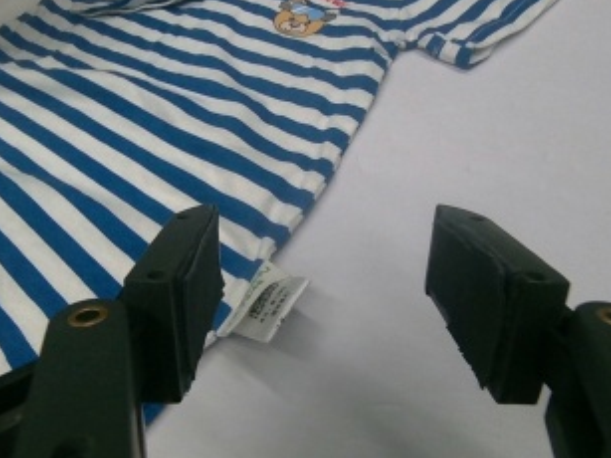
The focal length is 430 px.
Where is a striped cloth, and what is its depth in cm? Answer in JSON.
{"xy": [118, 112], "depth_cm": 22.4}
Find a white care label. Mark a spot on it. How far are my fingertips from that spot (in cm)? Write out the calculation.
Where the fingertips would meet: pixel (323, 250), depth ≈ 11.2 cm
White care label: pixel (277, 289), depth ≈ 14.1 cm
Forward = object depth - fingertip depth = 14.1 - 11.2 = 2.9 cm
Right of the fingertips ≈ -1.3 cm
Down from the fingertips ≈ 1.5 cm
Distance = √(forward² + right² + down²) = √(2.9² + (-1.3)² + 1.5²) = 3.5 cm
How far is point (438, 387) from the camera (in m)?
0.129
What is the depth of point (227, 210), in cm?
17.4
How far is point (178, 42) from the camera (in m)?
0.260
